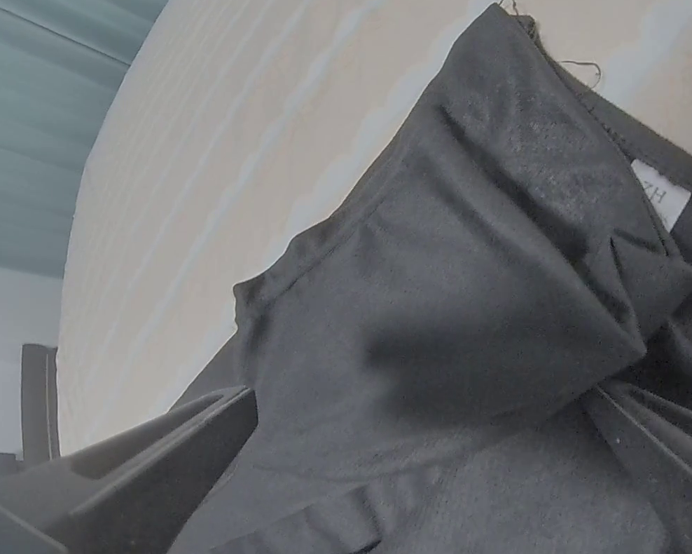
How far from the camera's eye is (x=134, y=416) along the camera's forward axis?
36.6 cm

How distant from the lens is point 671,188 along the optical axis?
2.89 inches

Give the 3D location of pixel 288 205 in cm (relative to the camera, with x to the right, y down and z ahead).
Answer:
(-3.3, -3.9, 20.3)

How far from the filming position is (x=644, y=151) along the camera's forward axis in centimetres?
7.9

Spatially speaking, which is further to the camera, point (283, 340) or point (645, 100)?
point (283, 340)

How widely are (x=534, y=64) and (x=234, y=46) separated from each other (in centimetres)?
32.1

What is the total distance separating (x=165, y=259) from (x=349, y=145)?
9.56 inches

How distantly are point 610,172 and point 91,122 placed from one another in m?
2.01

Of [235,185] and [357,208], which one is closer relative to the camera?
[357,208]

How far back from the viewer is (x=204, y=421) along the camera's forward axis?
82mm

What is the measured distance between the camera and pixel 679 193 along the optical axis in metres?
0.07

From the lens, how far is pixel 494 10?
0.11 m

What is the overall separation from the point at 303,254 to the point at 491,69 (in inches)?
4.61

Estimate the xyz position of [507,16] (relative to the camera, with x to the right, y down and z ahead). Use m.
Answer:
(0.058, -0.095, 0.103)

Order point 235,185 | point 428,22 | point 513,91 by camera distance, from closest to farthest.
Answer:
point 513,91 → point 428,22 → point 235,185

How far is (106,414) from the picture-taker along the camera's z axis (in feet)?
1.53

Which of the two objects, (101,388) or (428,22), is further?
(101,388)

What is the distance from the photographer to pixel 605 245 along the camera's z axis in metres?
0.09

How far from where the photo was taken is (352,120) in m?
0.17

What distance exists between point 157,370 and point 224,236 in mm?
157

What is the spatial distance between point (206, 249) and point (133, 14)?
1525mm

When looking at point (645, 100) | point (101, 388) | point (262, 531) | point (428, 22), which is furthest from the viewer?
point (101, 388)

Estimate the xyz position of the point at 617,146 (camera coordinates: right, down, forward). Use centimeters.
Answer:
(8.2, -3.7, 8.6)
